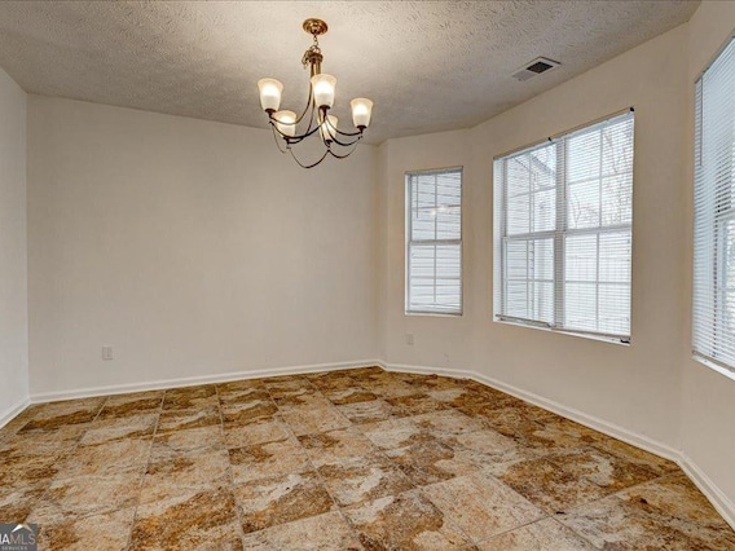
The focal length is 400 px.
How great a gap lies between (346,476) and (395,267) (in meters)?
2.76

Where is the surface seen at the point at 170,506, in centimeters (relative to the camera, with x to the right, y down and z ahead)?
(-101, 118, 203)

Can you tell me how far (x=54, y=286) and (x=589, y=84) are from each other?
16.0 ft

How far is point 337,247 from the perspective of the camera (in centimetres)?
481

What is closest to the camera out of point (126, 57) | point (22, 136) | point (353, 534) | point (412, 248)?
point (353, 534)

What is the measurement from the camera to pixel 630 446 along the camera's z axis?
2.72m

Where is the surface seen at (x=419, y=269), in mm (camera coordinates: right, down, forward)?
(621, -71, 4709)

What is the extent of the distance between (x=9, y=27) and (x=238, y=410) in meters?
3.12

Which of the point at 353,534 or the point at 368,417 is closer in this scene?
the point at 353,534

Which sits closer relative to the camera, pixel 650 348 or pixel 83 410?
pixel 650 348

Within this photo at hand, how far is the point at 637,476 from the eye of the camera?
232 centimetres

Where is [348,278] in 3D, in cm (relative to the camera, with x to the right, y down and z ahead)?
(-23, 4, 487)

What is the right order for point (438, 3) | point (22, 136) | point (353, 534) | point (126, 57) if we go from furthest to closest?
point (22, 136)
point (126, 57)
point (438, 3)
point (353, 534)

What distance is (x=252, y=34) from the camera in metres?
2.60

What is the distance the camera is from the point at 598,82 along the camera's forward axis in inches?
119

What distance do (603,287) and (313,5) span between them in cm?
280

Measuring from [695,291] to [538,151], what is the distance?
179cm

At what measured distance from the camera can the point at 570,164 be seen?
3311mm

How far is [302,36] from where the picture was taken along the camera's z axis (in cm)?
264

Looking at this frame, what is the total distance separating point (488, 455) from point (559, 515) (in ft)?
2.11

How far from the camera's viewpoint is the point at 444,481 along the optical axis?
7.43ft

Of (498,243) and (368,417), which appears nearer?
(368,417)

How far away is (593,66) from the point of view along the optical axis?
9.91 ft
